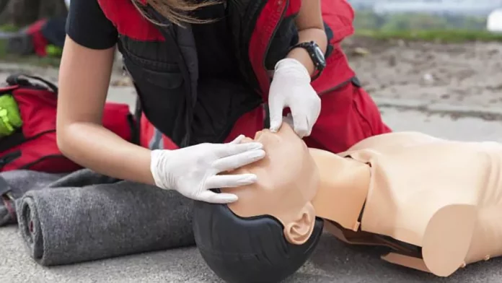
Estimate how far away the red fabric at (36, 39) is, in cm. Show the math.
Edge pixels: (38, 20), (41, 56)
True span ≈ 19.1 cm
Span in the image = √((41 − 38)² + (56 − 20)²) = 36 px
Focal length ≈ 680 px
Depth = focal length × true span ÷ span in the image = 680 × 19.1 ÷ 36 = 360.8 cm
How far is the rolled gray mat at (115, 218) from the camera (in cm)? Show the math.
Edge pixels: (19, 229), (192, 204)
True span ≈ 26.4 cm
Span in the image = √((192 − 19)² + (229 − 204)²) = 175 px
Depth = focal length × true span ÷ span in the image = 680 × 26.4 ÷ 175 = 102.6 cm
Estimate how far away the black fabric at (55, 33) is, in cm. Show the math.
Edge pixels: (61, 16), (61, 47)
True span ≈ 16.2 cm
Span in the image = 47 − 16 = 31 px
Depth = focal length × true span ÷ span in the image = 680 × 16.2 ÷ 31 = 355.4 cm
